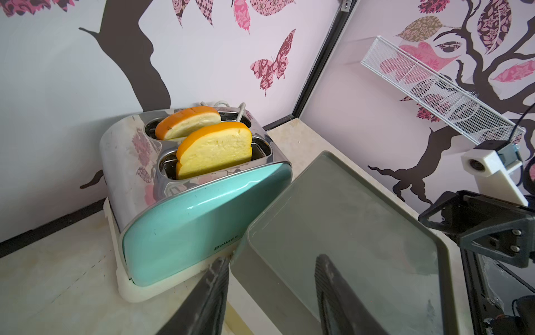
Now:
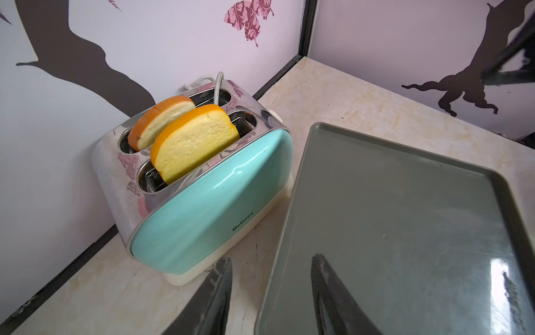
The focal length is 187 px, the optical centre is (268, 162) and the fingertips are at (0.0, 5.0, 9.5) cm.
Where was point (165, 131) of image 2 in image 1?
[201, 130]
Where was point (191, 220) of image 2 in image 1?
[197, 219]
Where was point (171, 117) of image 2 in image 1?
[201, 121]
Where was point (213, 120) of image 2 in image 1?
[241, 136]
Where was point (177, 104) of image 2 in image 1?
[210, 113]
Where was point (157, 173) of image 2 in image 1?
[171, 166]
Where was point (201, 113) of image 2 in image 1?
[236, 127]
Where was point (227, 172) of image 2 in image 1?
[242, 183]
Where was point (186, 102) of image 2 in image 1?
[216, 114]
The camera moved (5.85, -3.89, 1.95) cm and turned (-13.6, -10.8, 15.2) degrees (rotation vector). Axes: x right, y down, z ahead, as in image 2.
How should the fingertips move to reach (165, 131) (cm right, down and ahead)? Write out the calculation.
In image 1: (201, 130)
Lens distortion: small
With the camera's turn undone = (201, 130) rotated by (13.6, 10.8, -15.2) degrees = (224, 100)
Disparity in x = 224 - 165 = 59 px
Pixels from centre = 224 - 268 = -44 px
Depth = (focal length · move right - pixels from centre · move ahead) / disparity = (187 · 5.85 - (-44) · 1.95) / 59 = (1093.95 - (-85.8)) / 59 = 1179.75 / 59 = 20.0 cm
Right of the camera ≈ -11.1 cm
Down from the camera ≈ -3.1 cm
Offset = (right, down, depth) - fingertips = (-11.1, -3.1, 20.0) - (0.0, 5.0, 9.5) = (-11.1, -8.1, 10.5) cm
Is that point where the fingertips would close? no
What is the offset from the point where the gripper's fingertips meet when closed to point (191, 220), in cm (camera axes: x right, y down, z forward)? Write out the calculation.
In image 1: (197, 219)
Lens distortion: small
With the camera's turn undone = (197, 219) rotated by (13.6, 10.8, -15.2) degrees = (247, 182)
Disparity in x = 247 - 191 = 56 px
Pixels from centre = 247 - 268 = -21 px
Depth = (focal length · move right - pixels from centre · move ahead) / disparity = (187 · 5.85 - (-21) · 1.95) / 56 = (1093.95 - (-40.95)) / 56 = 1134.9 / 56 = 20.3 cm
Right of the camera ≈ -8.4 cm
Down from the camera ≈ 6.0 cm
Offset = (right, down, depth) - fingertips = (-8.4, 6.0, 20.3) - (0.0, 5.0, 9.5) = (-8.4, 1.0, 10.8) cm
Is that point where the fingertips would close? no
